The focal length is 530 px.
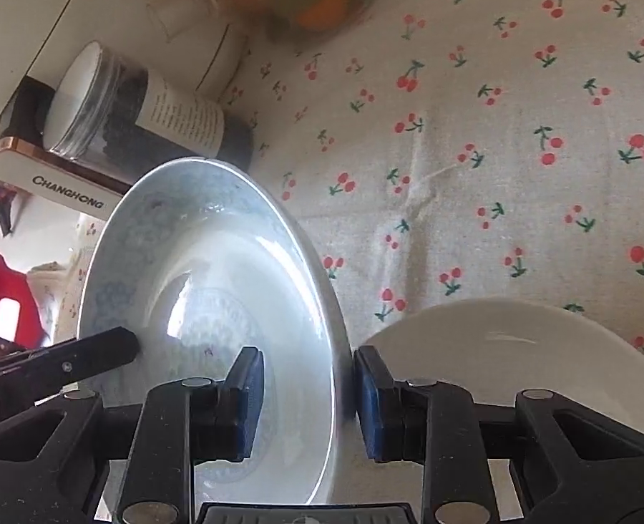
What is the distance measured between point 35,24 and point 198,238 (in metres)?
0.202

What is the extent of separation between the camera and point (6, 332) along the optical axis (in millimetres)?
587

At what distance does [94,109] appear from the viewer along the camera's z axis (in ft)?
0.843

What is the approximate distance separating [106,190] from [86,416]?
10.84 inches

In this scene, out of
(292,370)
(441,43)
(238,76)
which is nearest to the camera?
(292,370)

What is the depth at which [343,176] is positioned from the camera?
0.276m

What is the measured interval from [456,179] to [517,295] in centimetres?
6.2

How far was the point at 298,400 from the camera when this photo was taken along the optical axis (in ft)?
0.508

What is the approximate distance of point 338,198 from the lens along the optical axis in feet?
0.899

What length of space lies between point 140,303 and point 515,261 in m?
0.155

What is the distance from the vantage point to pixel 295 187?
0.977 feet

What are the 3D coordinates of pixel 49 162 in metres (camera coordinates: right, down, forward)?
(-0.168, -0.059, 0.295)

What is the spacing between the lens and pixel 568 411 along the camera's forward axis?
8.2cm

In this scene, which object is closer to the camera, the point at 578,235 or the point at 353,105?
the point at 578,235

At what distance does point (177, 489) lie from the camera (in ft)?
0.211

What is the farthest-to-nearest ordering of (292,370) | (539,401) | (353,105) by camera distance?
(353,105)
(292,370)
(539,401)

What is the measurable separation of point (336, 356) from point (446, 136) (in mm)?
152

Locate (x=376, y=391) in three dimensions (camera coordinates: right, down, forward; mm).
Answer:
(11, 26, 104)

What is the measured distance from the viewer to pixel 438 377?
0.198m

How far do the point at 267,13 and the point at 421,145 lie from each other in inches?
5.55

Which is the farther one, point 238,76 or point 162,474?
point 238,76

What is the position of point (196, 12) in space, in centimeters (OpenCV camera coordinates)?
(-7.4, -14.7, 28.6)

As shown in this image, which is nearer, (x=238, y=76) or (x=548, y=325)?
(x=548, y=325)
